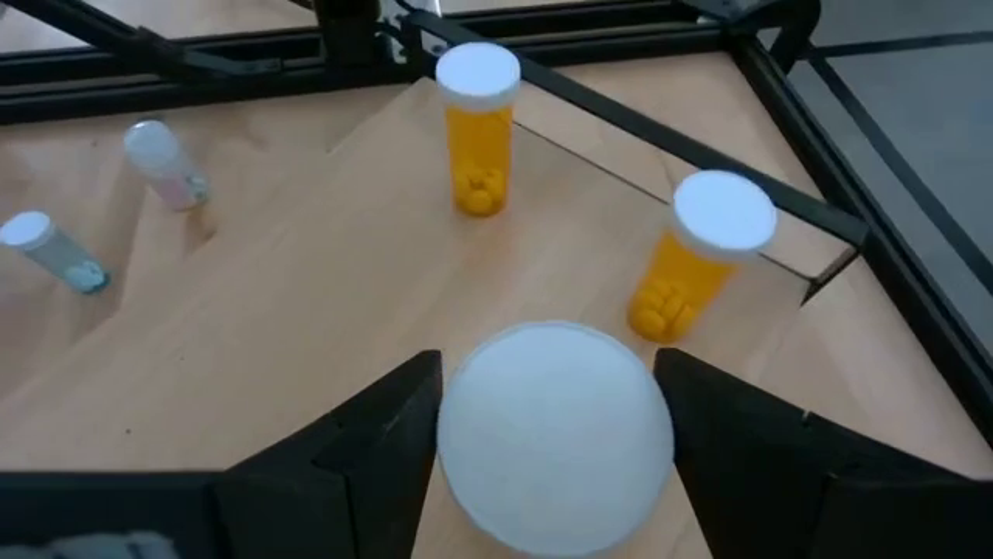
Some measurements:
What depth would a depth sensor at the camera report for the white-capped bottle? No need to be exact. Answer in a sentence. That's 9 centimeters.
